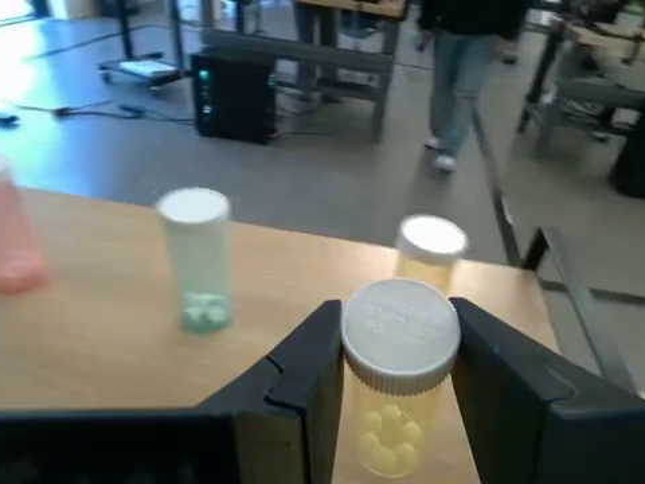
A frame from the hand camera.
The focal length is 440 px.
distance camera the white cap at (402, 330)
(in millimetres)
92
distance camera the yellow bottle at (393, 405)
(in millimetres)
96
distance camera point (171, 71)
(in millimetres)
3331
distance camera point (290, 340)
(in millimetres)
82
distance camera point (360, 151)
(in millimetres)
2835
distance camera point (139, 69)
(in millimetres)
3305
